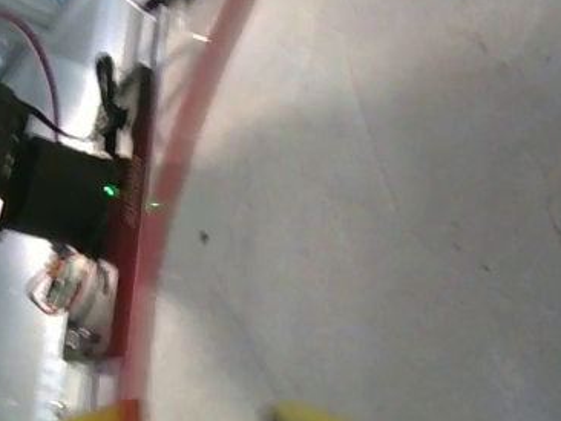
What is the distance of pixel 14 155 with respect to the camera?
0.323 m

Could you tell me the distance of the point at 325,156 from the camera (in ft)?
0.810

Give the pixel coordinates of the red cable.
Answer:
(177, 143)

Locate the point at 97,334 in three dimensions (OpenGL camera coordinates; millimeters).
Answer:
(-109, -74, -347)

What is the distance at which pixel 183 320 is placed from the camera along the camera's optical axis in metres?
0.294

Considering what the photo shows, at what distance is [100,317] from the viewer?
349 millimetres

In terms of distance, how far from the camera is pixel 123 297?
34.4 centimetres

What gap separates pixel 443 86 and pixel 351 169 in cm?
4.5

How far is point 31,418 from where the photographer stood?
1.332ft

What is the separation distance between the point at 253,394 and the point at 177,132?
171mm

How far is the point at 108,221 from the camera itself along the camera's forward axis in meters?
0.364

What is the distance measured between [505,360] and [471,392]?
0.044ft

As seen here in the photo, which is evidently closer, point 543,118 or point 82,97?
point 543,118

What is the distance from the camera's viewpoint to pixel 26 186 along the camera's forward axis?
0.332m

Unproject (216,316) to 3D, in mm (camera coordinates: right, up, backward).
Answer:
(-29, -48, -274)

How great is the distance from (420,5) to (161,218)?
18.1cm

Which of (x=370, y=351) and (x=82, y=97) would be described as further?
(x=82, y=97)

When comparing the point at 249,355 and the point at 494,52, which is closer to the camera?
the point at 494,52
